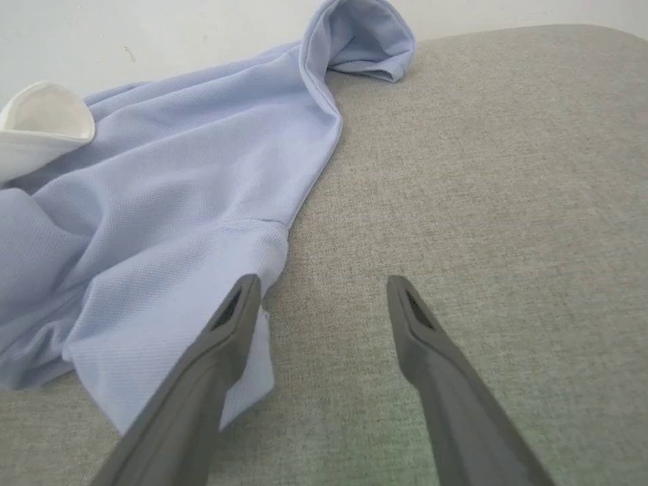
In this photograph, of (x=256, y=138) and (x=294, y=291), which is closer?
(x=294, y=291)

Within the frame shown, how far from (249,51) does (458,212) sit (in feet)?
1.34

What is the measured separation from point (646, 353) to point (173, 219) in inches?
7.46

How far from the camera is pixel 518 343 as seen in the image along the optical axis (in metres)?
0.12

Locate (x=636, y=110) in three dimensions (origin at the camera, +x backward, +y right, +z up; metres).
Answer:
(-0.195, 0.192, 0.082)

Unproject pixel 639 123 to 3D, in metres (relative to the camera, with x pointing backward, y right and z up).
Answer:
(-0.186, 0.185, 0.070)

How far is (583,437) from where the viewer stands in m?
0.10

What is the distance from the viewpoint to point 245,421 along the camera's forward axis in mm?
112

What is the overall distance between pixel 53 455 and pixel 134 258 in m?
0.07

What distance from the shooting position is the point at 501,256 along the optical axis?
138 mm

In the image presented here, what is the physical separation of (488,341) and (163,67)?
1.687ft

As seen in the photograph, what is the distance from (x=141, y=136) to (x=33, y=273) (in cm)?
11.8

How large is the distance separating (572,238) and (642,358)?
51mm

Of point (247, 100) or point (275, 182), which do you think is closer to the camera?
point (275, 182)

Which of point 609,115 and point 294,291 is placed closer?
point 294,291

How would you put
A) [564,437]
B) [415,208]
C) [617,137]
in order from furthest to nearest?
[617,137] > [415,208] > [564,437]

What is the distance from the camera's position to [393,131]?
0.20 m

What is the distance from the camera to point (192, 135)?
0.18 metres

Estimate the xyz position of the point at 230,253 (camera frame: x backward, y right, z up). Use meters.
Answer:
(-0.130, -0.037, -0.004)

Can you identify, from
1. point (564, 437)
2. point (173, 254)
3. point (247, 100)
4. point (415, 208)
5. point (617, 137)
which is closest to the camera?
point (564, 437)

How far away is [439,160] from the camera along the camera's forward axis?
0.18m

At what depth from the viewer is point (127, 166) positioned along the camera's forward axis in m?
0.16

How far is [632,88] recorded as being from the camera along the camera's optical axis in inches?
8.42
